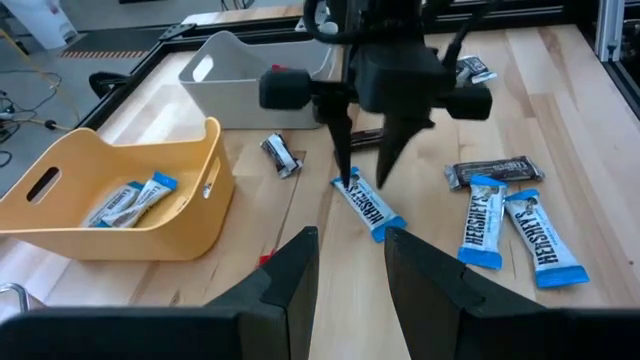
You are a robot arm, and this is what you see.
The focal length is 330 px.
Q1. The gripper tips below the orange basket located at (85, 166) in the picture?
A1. yep

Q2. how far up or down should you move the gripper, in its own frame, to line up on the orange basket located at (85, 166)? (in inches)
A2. 2.2 in down

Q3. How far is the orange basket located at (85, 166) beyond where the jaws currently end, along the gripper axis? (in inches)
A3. 10.5 in

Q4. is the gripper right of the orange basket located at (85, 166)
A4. yep

